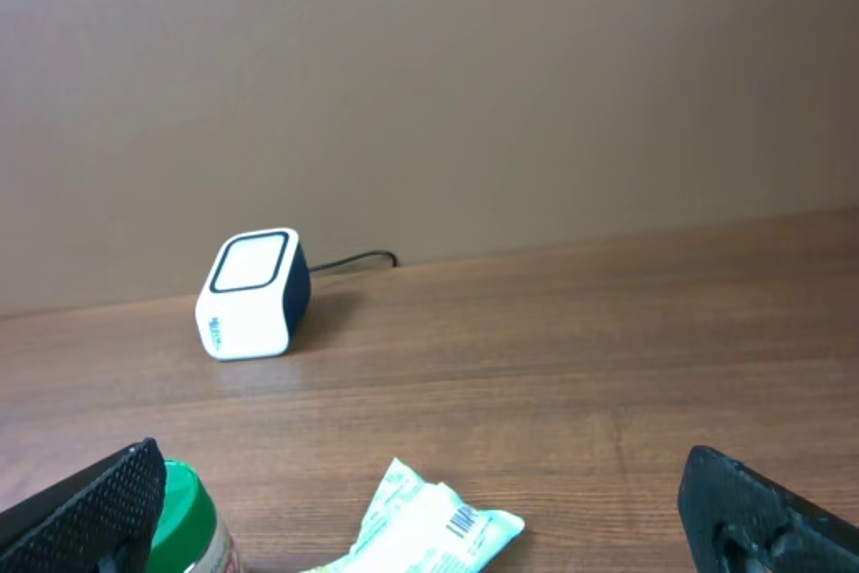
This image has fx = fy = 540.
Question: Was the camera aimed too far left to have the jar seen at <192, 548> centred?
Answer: no

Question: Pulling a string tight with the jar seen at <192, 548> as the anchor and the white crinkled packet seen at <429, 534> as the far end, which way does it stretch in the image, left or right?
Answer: right

